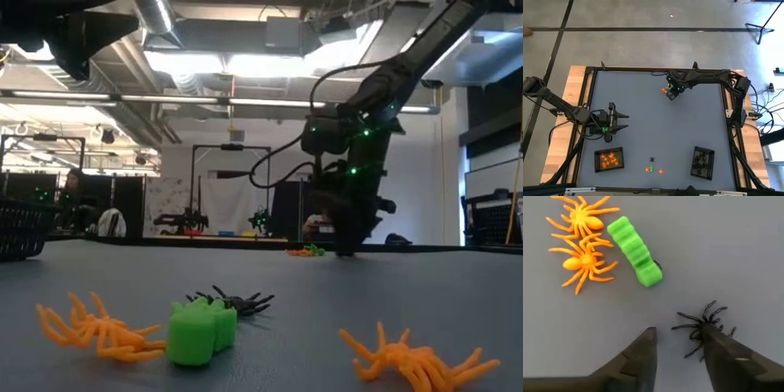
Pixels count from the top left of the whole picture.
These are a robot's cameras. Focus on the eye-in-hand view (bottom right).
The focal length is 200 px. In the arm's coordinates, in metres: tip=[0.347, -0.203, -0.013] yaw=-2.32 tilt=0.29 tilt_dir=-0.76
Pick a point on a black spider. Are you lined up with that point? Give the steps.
Black spider: pixel (702, 325)
Where the gripper would land: (678, 338)
Offset right in the image ≈ 0.012 m
Offset up in the image ≈ 0.007 m
Image right, in the arm's axes = (cos(yaw), sin(yaw)) = (cos(-2.32), sin(-2.32)) = (-0.681, -0.732)
Image up, in the arm's axes = (-sin(yaw), cos(yaw)) = (0.732, -0.681)
Move = offset right × image right + offset up × image up = 0.012 × (-0.681, -0.732) + 0.007 × (0.732, -0.681) = (-0.003, -0.014) m
New position = tip + move = (0.347, -0.203) + (-0.003, -0.014) = (0.344, -0.217) m
Length of the move = √((-0.003)² + (-0.014)²) = 0.014 m
Lined up (within 0.02 m)? 0.014 < 0.02, so yes
